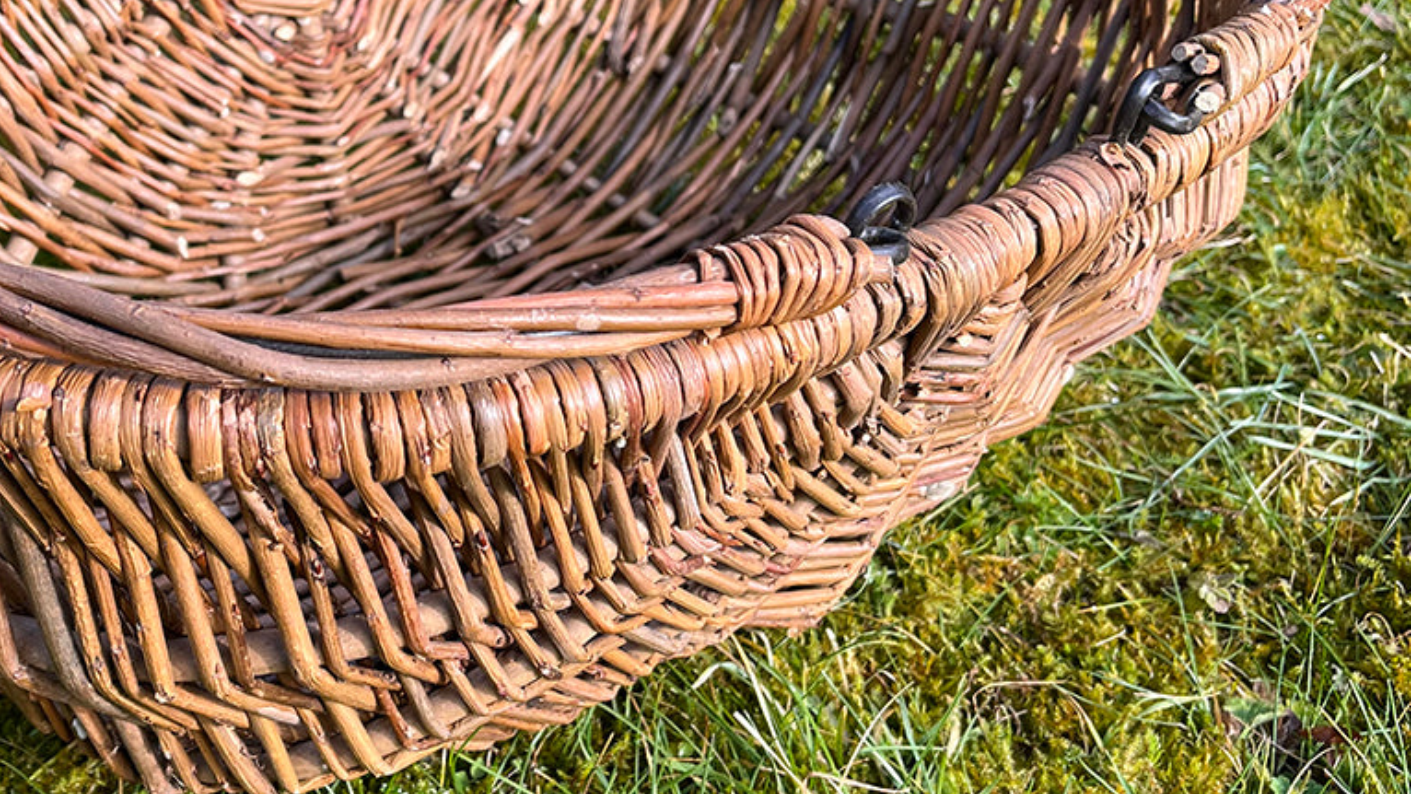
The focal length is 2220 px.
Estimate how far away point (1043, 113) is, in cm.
95.6
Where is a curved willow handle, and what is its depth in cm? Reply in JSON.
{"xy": [115, 314], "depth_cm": 60.8}
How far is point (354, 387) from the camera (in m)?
0.61
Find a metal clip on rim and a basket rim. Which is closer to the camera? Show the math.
Metal clip on rim: pixel (1165, 115), depth ~ 74.4 cm
Basket rim: pixel (544, 315), depth ~ 62.7 cm
Comparison: 62.7 < 74.4
Closer: basket rim
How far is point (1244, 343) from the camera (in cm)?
98.2
